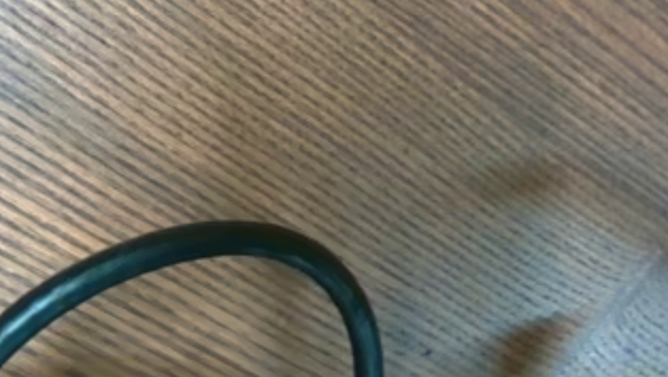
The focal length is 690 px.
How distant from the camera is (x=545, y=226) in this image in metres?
0.152

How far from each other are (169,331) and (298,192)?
38mm

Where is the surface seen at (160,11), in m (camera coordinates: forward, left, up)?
(0.123, 0.031, 0.031)

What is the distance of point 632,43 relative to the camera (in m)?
0.148

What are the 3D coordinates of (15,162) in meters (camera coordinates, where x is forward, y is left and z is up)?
(0.121, 0.057, 0.005)

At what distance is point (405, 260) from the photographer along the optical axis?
0.145 meters

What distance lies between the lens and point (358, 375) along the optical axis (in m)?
0.140

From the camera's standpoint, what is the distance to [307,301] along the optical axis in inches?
5.57

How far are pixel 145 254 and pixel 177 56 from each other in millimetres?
37

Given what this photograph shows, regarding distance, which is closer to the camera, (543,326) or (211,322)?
(211,322)

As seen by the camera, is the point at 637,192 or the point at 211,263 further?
the point at 637,192

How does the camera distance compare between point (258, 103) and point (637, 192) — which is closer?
point (258, 103)

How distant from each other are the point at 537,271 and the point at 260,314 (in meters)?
0.062

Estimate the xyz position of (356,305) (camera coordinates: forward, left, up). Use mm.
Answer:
(135, -4, -23)

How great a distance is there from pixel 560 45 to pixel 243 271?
77mm

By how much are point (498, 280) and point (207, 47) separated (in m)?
0.078

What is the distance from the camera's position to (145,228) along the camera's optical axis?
13.0cm

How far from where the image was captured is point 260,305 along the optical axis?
139 millimetres

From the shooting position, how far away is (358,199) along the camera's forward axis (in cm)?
14.0

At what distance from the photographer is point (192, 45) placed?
0.125m

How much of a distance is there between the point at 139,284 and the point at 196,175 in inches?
0.96
